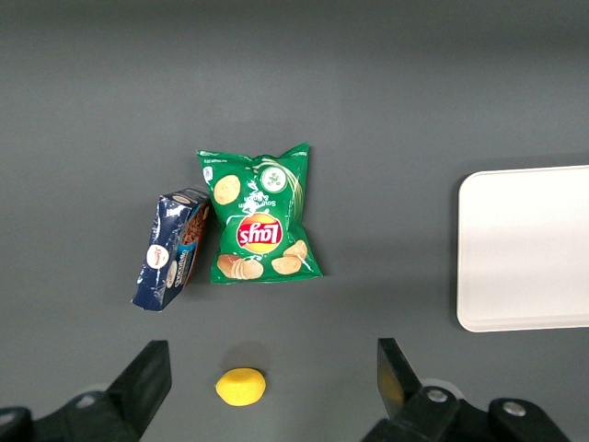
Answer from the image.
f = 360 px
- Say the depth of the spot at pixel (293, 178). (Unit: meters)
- 0.499 m
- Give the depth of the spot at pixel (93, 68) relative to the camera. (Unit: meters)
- 0.511 m
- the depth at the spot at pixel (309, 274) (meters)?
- 0.527 m
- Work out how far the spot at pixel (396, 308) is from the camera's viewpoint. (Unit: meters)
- 0.577 m
